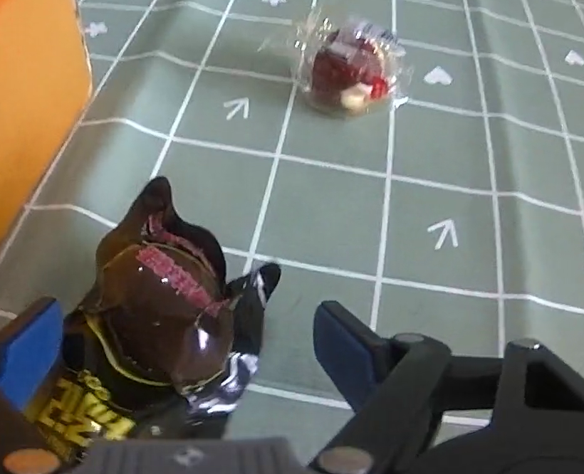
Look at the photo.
Operator: How far does the camera sit from the surface at [459, 115]? Reply in plain English.
Robot: It's about 244 millimetres away.
Operator: Camera-wise, the surface at [85, 405] or the surface at [71, 47], which is closer? Reply in plain English.
Robot: The surface at [85, 405], by the look of it.
Operator: How far is the surface at [194, 377] from me, looking through this camera? Reply in plain English.
Robot: The surface at [194, 377] sits about 125 millimetres away.
Operator: Give an estimate of the distance between the surface at [194, 377] and the surface at [205, 344]. Reply in plain English.
Robot: It comes to 9 millimetres.
Operator: Is it more than 500 millimetres from the camera to the surface at [142, 154]? Yes or no?
Robot: No.
Operator: Distance from the surface at [459, 115] to the surface at [85, 405]? Reply in plain English.
Robot: 205 millimetres or so.
